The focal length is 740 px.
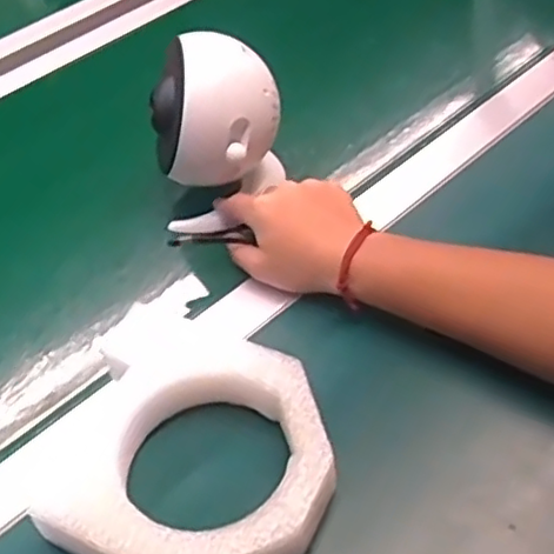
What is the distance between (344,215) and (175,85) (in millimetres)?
157

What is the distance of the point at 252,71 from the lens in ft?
1.79

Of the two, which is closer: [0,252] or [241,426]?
[241,426]

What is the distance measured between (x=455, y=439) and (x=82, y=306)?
20.34 inches

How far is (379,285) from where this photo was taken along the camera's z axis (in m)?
0.49

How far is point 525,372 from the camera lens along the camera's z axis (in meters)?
0.46

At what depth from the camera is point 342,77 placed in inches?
59.58

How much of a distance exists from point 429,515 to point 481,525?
0.089 ft

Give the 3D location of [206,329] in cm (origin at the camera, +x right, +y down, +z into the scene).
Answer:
(-4.5, 3.3, 47.5)

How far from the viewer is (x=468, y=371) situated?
18.60 inches

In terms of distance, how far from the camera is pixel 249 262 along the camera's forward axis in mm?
533

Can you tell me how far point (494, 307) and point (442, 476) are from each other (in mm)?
109

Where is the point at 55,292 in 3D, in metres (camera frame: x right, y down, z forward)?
(-0.246, 0.017, 0.822)

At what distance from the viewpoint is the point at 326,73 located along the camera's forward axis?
1504 millimetres

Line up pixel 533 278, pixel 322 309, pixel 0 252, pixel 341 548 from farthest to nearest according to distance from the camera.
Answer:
pixel 0 252 > pixel 322 309 > pixel 533 278 > pixel 341 548

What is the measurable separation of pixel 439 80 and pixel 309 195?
1.17 metres

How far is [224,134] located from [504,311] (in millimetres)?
228

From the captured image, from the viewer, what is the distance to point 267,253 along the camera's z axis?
52.1cm

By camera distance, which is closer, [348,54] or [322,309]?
[322,309]

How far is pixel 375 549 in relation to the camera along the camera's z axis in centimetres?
40.4

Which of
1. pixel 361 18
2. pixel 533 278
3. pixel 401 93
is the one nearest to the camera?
pixel 533 278

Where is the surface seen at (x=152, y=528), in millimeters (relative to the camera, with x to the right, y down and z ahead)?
(-64, 128, 385)

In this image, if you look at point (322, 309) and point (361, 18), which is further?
point (361, 18)
